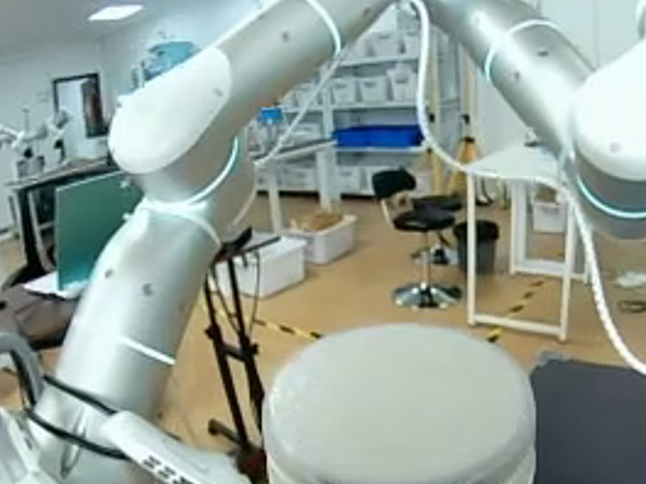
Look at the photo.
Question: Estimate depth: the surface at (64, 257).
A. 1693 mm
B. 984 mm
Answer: B.

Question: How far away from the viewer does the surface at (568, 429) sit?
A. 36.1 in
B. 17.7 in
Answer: B.

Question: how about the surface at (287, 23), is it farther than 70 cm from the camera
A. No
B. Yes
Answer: A.

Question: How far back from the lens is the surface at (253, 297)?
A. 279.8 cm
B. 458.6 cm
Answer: A.

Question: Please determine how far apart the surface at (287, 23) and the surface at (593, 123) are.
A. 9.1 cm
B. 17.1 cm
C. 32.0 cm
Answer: C.

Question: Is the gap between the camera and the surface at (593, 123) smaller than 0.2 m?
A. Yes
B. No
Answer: B.

